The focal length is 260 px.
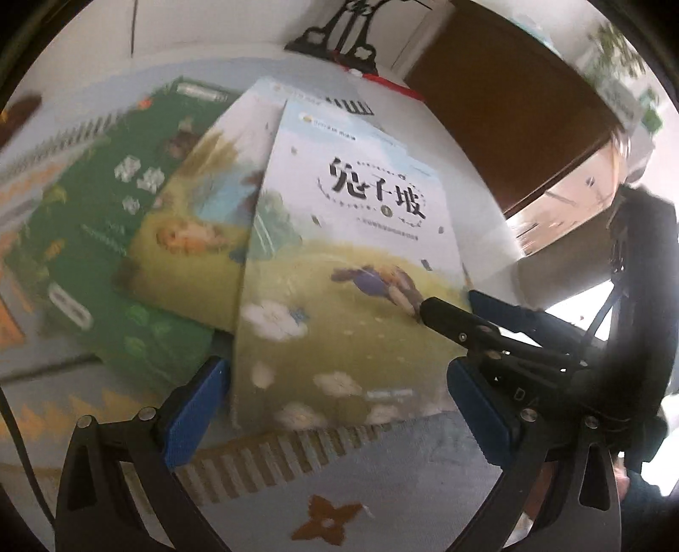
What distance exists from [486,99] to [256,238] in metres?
0.407

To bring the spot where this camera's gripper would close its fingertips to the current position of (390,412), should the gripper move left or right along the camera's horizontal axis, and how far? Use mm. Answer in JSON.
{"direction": "right", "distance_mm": 32}

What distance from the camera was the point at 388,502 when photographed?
11.6 centimetres

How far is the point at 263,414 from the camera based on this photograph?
108 mm

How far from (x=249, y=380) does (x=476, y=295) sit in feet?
0.556

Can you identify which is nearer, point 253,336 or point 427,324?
point 253,336

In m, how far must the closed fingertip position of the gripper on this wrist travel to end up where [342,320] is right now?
0.017

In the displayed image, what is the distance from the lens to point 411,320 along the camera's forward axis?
0.520 ft

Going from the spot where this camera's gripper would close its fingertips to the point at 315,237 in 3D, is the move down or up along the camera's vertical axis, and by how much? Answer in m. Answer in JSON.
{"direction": "up", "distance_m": 0.061}

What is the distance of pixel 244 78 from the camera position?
0.206 metres

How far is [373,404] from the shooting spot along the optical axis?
0.135 m

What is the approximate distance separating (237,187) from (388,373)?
0.139 m

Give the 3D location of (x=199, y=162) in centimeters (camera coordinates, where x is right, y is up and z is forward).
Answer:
(-8.4, 7.4, 13.2)

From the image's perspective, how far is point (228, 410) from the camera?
0.356 ft

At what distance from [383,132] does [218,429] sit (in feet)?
0.925

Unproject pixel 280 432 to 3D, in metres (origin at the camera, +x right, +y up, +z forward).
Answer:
(-0.028, -0.076, 0.114)

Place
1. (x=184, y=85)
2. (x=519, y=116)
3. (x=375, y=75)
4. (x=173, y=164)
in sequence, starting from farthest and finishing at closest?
(x=375, y=75), (x=519, y=116), (x=184, y=85), (x=173, y=164)

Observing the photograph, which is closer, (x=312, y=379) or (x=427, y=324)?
(x=312, y=379)

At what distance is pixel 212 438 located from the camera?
100mm

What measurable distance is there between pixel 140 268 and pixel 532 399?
18.3 cm

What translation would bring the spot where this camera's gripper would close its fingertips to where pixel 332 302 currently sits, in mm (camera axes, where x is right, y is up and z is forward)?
(-2, 24, 9)

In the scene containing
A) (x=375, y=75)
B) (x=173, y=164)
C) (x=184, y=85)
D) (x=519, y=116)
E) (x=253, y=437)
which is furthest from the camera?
(x=375, y=75)

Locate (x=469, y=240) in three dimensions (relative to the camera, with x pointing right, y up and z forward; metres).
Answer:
(0.131, 0.042, 0.232)

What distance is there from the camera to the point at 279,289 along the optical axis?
128 millimetres

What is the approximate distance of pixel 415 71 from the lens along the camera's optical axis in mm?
379

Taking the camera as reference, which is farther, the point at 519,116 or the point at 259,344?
the point at 519,116

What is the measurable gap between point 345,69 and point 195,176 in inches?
12.70
